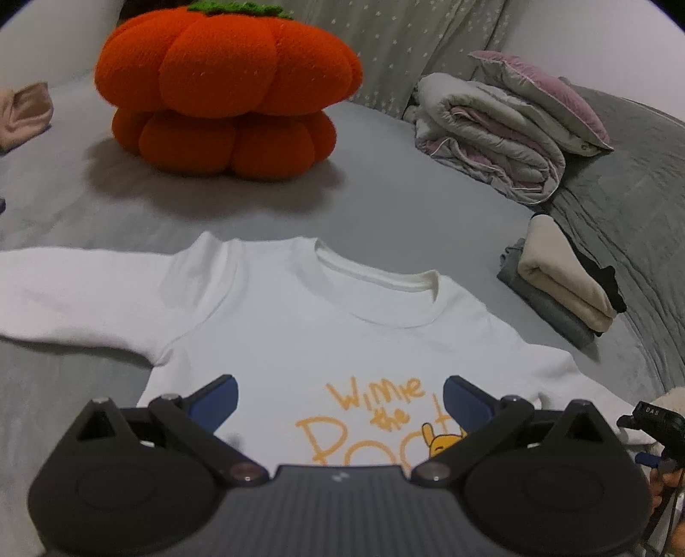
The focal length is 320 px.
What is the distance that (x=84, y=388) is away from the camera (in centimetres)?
15.1

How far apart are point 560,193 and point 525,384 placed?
3.194 ft

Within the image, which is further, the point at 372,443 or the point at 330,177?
the point at 330,177

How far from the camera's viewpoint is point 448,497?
5.3 centimetres

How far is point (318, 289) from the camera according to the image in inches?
11.32

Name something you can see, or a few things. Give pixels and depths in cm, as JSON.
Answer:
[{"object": "white long-sleeved sweatshirt", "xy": [300, 334], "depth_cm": 24.4}, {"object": "rolled grey-pink quilt", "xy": [510, 129], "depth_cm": 77.4}, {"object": "orange pumpkin cushion", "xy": [227, 90], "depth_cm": 25.3}, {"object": "grey bed", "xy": [407, 206], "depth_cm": 51.3}]

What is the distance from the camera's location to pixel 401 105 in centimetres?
191.1

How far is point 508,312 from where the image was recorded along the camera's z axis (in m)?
0.389

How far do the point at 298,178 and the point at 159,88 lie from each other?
0.828ft

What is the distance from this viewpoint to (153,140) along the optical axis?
12.23 inches

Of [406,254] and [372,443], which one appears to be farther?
[406,254]

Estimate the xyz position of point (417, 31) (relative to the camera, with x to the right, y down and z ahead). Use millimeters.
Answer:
(513, -1797, 1517)

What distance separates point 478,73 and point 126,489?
2561 millimetres

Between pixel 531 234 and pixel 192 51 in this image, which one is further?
pixel 531 234

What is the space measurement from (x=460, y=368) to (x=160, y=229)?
0.314m

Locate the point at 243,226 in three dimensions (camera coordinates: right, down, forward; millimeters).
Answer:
(-103, -80, 324)

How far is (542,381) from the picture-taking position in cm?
30.9

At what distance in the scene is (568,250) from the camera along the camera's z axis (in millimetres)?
410
